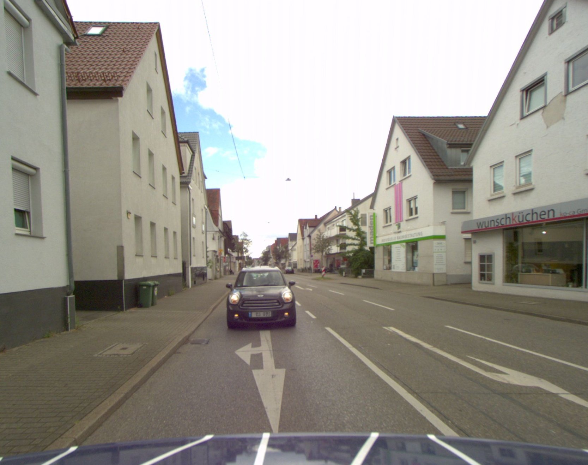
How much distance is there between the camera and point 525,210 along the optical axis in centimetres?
1384

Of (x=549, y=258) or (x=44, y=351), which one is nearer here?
(x=44, y=351)

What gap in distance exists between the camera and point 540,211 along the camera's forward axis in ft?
43.3

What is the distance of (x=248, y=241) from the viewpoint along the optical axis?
39699 millimetres

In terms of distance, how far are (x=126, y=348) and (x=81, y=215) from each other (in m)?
6.13

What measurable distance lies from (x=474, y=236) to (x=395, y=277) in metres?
9.46

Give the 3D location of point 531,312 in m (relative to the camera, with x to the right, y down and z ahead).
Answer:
(7.22, 2.51, 10.31)

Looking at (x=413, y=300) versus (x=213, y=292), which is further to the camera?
(x=213, y=292)

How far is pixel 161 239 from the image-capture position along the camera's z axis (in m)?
14.5

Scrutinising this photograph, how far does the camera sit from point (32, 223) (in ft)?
20.5

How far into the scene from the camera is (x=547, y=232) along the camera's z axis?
51.4ft

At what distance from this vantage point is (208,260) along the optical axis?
98.1ft

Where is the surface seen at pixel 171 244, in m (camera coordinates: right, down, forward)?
(-6.52, 0.69, 16.49)

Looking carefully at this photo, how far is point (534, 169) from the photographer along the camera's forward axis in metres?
14.3

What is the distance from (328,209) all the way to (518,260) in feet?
174

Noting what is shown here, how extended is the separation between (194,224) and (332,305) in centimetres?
1558

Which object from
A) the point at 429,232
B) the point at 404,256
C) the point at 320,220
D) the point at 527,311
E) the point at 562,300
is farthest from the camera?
the point at 320,220

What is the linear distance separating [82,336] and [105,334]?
49 centimetres

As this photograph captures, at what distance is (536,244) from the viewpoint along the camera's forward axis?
17358 mm

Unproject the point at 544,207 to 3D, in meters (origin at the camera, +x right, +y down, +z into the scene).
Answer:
(9.20, -0.82, 13.05)

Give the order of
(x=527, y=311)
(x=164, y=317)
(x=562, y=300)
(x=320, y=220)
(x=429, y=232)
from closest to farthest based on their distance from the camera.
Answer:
1. (x=164, y=317)
2. (x=527, y=311)
3. (x=562, y=300)
4. (x=429, y=232)
5. (x=320, y=220)

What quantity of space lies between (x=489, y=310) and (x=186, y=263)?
1739cm

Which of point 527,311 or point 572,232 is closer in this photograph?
point 527,311
